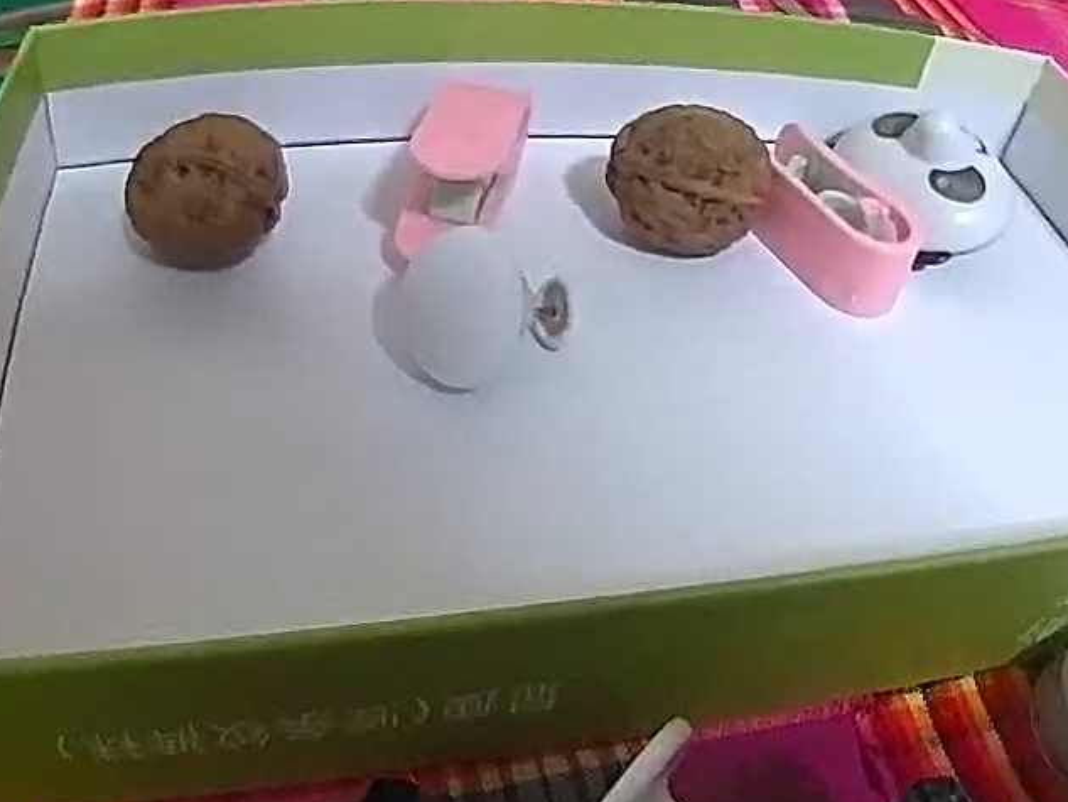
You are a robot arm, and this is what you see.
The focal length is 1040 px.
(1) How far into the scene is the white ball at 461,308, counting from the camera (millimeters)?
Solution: Approximately 158 mm.
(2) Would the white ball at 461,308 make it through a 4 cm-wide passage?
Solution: yes
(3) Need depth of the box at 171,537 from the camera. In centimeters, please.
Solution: Around 14.1 cm.
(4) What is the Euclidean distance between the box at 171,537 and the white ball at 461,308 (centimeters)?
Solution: The distance is about 5.7 cm.
